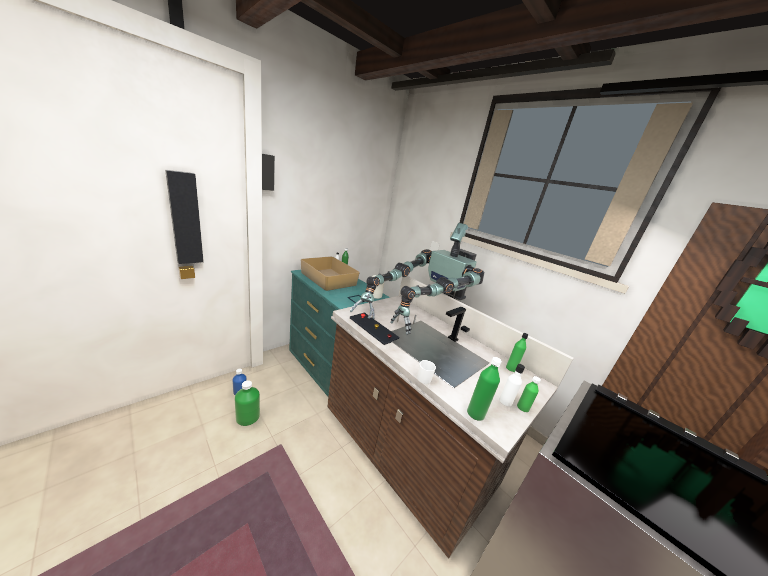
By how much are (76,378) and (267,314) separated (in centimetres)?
123.9

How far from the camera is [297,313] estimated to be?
249.1 centimetres

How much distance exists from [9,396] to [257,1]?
8.398 feet

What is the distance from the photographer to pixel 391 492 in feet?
5.543

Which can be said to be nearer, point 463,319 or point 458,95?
point 463,319

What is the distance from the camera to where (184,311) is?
1.945m

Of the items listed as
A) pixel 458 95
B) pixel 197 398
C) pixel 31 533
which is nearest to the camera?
pixel 31 533

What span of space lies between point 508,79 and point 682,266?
5.536 ft

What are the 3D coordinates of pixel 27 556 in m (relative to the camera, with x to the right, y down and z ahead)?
(-1.579, 1.190, 1.198)

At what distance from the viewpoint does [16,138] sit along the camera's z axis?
1215mm

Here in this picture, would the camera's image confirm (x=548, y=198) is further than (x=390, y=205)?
No

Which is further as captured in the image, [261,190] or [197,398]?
[197,398]

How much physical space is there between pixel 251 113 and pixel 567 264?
2344 mm

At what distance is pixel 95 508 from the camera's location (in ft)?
4.546

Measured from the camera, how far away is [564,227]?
1858mm

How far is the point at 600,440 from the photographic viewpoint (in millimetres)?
1082

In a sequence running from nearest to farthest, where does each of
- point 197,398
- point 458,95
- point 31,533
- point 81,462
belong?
point 31,533 → point 81,462 → point 197,398 → point 458,95

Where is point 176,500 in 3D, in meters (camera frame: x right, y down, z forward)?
(-1.116, 1.143, 1.454)

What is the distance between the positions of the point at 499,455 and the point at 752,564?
66.4 centimetres

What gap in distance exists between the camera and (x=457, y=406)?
1.235 meters

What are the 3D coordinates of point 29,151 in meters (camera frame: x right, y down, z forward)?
(-1.641, -0.632, 1.251)

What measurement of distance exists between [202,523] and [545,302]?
8.215 feet

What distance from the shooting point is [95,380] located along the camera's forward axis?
5.749 ft
